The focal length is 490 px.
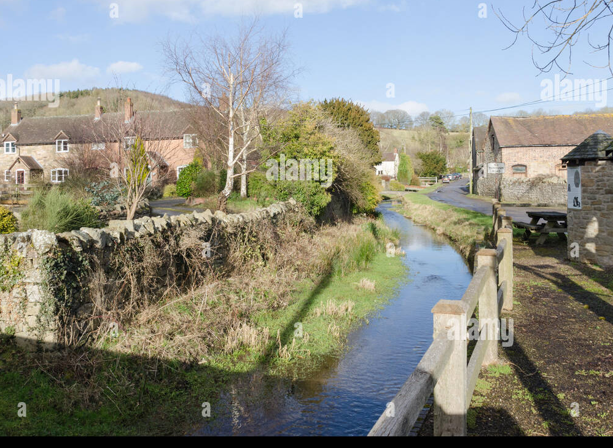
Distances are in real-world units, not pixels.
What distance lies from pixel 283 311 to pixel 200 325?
257cm

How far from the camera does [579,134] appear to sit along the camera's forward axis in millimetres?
39557

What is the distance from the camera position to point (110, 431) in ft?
17.3

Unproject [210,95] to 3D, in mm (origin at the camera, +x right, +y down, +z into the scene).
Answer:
(-4523, -6098, 22859)

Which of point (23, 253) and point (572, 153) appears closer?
point (23, 253)

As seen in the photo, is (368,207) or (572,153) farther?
(368,207)

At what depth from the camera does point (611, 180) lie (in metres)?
12.3

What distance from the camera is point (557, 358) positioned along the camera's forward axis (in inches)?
240

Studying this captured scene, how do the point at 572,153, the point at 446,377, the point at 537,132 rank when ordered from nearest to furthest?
the point at 446,377 < the point at 572,153 < the point at 537,132

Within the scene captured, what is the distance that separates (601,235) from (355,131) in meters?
21.3

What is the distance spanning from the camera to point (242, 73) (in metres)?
22.6

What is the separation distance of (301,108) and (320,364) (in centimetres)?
1246

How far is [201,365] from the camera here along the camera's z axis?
7139 millimetres

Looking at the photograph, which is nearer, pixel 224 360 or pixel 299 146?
pixel 224 360

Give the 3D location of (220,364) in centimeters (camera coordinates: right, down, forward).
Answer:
(-125, 204, 722)

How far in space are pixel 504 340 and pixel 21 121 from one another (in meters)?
53.2

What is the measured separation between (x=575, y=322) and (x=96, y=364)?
22.4 feet

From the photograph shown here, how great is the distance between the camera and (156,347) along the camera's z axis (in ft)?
22.5

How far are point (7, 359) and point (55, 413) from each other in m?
1.39

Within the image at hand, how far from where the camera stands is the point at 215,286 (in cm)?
955

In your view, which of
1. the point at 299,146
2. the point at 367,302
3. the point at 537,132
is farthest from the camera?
the point at 537,132

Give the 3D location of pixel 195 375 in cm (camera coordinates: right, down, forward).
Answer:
(-153, 207, 681)
